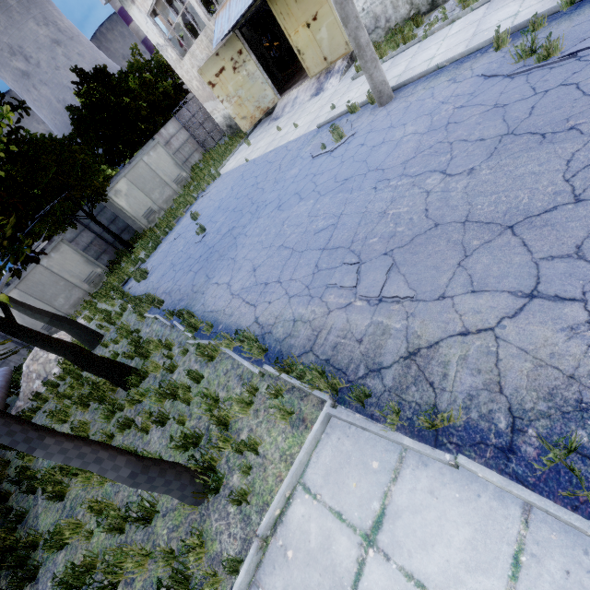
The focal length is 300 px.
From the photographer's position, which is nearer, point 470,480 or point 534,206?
point 470,480

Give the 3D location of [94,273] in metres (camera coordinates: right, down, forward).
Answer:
(-12.65, -1.37, 18.61)

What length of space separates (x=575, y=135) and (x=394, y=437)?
468 cm

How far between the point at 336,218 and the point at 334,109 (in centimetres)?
748

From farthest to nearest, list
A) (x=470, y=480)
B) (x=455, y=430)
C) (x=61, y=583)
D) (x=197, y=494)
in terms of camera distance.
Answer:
1. (x=61, y=583)
2. (x=197, y=494)
3. (x=455, y=430)
4. (x=470, y=480)

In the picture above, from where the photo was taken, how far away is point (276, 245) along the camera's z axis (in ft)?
24.6

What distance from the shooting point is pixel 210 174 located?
57.1 feet

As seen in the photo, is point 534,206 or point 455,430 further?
point 534,206

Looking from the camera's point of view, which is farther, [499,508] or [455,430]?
[455,430]

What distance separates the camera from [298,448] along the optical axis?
373 centimetres

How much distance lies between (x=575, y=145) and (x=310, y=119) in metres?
10.8

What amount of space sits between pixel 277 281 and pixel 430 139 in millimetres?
4342

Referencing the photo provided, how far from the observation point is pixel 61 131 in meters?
73.2

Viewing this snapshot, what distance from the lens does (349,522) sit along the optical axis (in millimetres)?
2914

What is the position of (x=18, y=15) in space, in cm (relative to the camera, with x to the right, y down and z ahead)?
(-5762, -5839, 6156)

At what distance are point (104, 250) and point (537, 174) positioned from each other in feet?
82.7

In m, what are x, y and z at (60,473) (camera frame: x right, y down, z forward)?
(-5.52, 4.20, 6.94)

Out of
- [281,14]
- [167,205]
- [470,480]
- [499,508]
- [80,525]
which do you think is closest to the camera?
[499,508]

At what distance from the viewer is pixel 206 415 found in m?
4.99

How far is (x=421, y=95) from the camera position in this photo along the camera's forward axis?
7.57 meters

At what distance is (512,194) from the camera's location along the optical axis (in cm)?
407

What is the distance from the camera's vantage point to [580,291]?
2895 mm

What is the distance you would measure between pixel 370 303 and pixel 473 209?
6.65ft
